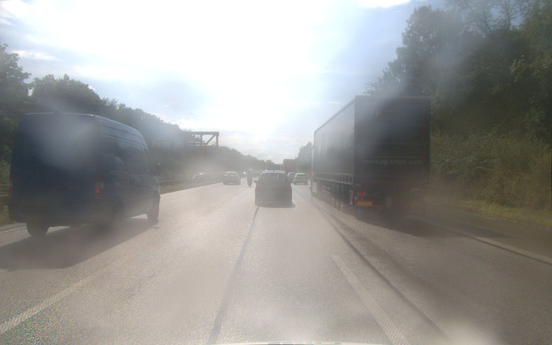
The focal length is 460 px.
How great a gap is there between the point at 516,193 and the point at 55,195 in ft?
65.6

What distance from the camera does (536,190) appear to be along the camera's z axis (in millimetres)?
20502

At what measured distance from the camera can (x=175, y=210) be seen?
18.0m

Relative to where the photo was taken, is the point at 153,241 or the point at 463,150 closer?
the point at 153,241

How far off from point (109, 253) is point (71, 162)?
71.7 inches

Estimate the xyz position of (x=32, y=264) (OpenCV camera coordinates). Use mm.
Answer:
(-3990, 1455, 7480)

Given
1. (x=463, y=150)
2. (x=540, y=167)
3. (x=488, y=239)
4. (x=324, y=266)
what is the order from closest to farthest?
(x=324, y=266) < (x=488, y=239) < (x=540, y=167) < (x=463, y=150)

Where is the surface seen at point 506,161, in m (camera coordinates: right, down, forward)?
(11.88, -0.43, 24.45)

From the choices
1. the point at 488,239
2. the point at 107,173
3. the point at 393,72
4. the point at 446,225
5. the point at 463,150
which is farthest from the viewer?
the point at 393,72

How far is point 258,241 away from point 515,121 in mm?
21770

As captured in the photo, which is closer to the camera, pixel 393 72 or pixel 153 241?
pixel 153 241

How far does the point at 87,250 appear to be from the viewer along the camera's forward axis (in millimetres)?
8876

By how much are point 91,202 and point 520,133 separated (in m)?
26.7

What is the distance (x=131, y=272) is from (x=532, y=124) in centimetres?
2347

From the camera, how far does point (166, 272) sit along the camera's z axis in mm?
7099

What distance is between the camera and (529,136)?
88.2 ft

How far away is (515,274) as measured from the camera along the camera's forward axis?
704 cm

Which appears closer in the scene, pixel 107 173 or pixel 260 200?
pixel 107 173

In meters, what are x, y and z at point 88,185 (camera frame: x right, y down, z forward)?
(-3.70, 0.28, 8.97)

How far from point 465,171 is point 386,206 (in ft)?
49.0

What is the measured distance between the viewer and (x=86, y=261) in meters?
7.75

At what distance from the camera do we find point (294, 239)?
1067 centimetres

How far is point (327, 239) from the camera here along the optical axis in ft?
34.5
